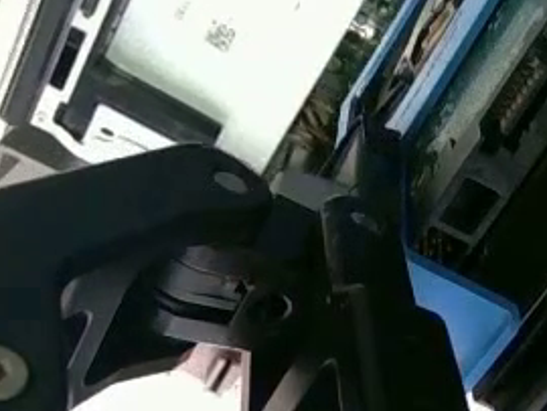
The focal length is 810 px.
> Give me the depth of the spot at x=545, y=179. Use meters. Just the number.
0.126
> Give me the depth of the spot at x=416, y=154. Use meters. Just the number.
0.154
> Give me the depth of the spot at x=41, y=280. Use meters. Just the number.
0.086
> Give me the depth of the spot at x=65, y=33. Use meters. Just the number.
0.317
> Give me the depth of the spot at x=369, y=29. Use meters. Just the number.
0.450
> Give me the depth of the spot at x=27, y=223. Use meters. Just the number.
0.093
